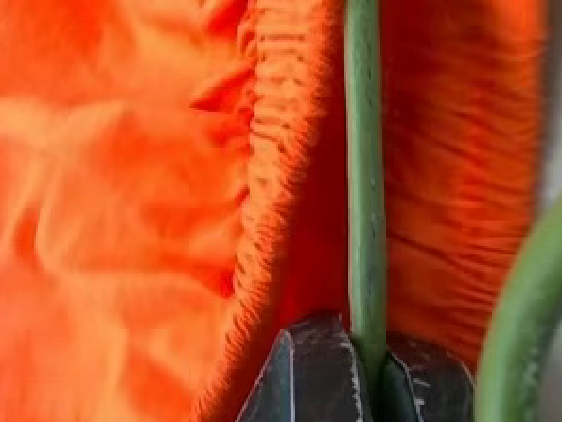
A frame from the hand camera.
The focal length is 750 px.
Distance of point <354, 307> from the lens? The depth is 0.082 m.
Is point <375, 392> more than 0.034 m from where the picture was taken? yes
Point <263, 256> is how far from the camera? Its depth is about 0.095 m.
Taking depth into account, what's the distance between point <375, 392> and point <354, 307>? ~0.010 m
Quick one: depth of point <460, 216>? Around 0.098 m.
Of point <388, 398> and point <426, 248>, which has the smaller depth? Going with point <388, 398>.
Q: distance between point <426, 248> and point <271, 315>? About 0.022 m, straight-line.
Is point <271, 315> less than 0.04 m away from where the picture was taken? no
